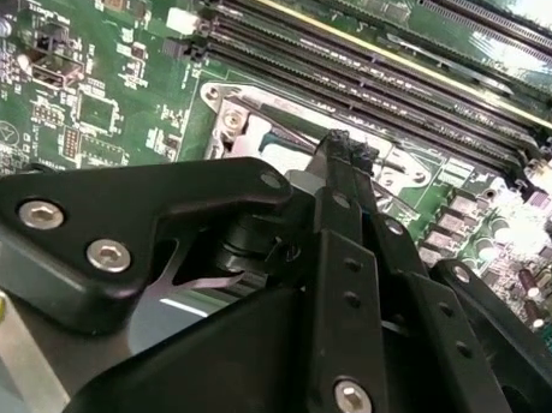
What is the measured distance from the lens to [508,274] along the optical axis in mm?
225

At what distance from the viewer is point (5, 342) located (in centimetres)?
7.4

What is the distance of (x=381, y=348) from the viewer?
0.241 feet

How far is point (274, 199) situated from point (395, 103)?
3.74 inches

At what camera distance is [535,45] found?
15.7 centimetres

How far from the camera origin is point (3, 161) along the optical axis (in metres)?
0.23

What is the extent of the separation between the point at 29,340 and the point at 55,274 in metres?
0.01

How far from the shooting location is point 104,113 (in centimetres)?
21.0

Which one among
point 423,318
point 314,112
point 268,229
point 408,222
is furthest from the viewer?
point 408,222

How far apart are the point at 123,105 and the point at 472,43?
142 millimetres

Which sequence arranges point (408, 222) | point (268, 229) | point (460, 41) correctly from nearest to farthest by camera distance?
point (268, 229)
point (460, 41)
point (408, 222)

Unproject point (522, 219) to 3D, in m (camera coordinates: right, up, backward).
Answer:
(0.110, -0.006, -0.206)

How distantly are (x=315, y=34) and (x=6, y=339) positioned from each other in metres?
0.14

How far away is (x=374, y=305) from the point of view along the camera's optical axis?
8.2 centimetres

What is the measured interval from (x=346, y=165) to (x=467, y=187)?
83 millimetres

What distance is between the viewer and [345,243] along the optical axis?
0.10 m

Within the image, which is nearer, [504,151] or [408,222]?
[504,151]

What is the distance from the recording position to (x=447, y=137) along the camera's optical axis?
188 mm

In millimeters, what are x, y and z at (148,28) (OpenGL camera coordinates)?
(-49, 69, -185)

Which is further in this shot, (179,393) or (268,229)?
(268,229)

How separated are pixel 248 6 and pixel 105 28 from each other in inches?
2.34

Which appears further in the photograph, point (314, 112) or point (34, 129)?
point (34, 129)

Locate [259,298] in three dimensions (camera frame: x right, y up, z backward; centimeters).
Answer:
(-0.3, -1.6, -8.3)
